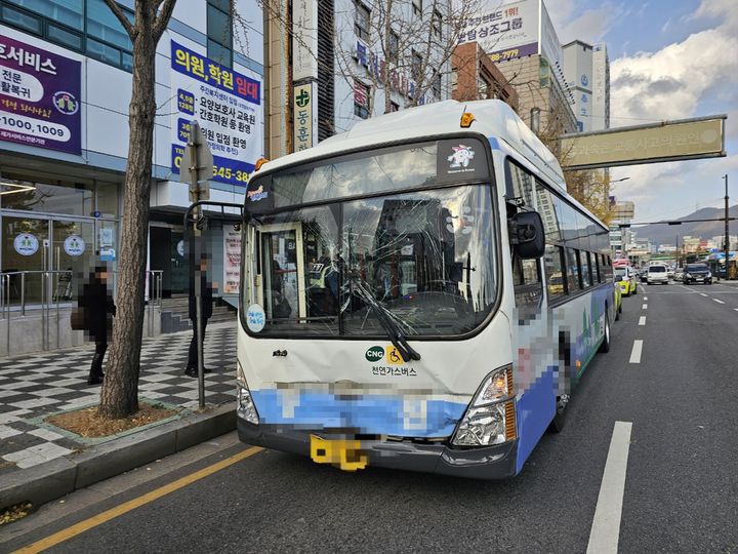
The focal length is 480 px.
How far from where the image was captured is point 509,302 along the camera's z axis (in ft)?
10.1

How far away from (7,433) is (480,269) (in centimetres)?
470

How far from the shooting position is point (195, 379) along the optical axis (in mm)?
7035

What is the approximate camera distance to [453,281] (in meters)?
3.21

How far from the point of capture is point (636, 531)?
9.74 feet

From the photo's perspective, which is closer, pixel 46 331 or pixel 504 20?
pixel 46 331

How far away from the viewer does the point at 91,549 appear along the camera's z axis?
9.69ft

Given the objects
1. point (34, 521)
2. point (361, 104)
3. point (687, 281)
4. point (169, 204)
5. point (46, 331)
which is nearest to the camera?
point (34, 521)

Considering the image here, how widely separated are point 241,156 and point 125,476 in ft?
38.9

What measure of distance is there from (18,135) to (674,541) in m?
11.9

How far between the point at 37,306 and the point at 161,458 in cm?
690

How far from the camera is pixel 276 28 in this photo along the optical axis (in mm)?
16719

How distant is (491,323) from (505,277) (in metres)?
0.32

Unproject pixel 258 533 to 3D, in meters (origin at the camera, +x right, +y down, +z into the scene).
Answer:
(-0.69, 1.61, 3.03)

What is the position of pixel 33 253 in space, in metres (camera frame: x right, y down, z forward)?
(-7.70, -0.53, 11.05)

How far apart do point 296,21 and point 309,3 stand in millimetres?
708

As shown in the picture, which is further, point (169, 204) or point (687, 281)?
point (687, 281)

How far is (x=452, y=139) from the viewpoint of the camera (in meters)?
3.29

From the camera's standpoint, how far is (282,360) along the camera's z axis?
11.8ft

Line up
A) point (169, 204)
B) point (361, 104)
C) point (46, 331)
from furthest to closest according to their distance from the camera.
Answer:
point (361, 104) → point (169, 204) → point (46, 331)

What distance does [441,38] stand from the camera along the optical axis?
11.2 meters

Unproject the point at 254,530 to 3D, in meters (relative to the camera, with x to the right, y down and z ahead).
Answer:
(-0.73, 1.61, 3.07)

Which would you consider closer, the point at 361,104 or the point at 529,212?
the point at 529,212
